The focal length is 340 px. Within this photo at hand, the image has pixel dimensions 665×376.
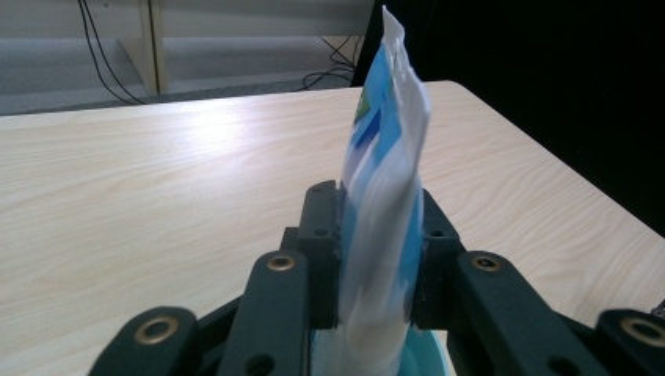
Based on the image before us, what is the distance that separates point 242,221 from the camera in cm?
28.6

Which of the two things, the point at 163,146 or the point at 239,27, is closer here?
the point at 163,146

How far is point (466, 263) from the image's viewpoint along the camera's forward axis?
7.3 cm

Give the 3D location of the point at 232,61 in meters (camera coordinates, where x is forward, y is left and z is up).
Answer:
(1.707, 0.503, 0.637)

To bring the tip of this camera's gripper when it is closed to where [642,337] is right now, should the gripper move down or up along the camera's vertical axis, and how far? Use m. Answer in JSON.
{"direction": "down", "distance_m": 0.018}

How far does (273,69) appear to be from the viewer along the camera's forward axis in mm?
1783

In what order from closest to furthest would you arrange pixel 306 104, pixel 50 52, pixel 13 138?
pixel 13 138, pixel 306 104, pixel 50 52

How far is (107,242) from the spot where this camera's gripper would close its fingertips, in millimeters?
215

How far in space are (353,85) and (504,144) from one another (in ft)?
3.663

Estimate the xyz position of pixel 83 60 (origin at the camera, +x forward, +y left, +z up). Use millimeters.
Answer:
(1362, 1005, 518)

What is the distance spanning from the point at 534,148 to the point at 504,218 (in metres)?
0.213

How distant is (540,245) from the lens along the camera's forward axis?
0.368 metres

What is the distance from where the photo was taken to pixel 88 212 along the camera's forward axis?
0.831 feet

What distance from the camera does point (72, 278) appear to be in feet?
0.717

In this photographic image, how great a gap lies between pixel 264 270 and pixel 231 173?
0.866ft

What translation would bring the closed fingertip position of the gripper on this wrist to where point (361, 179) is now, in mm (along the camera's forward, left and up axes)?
(-37, 3, 9)

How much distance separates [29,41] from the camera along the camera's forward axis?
1.348 m

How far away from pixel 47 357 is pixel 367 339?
8.06 inches

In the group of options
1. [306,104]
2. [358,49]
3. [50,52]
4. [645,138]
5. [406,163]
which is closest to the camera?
[406,163]

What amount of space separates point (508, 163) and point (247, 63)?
156.3 centimetres

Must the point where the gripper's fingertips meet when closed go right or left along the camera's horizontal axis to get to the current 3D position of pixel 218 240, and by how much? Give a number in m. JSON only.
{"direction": "left", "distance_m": 0.099}

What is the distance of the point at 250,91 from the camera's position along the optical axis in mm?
1588

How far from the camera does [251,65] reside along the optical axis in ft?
5.708

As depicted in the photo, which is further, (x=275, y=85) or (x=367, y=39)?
(x=275, y=85)

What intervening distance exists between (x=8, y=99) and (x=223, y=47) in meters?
0.929

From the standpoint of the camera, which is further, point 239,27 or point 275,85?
point 275,85

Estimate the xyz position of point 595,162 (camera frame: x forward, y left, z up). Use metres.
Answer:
(0.927, -0.720, 0.072)
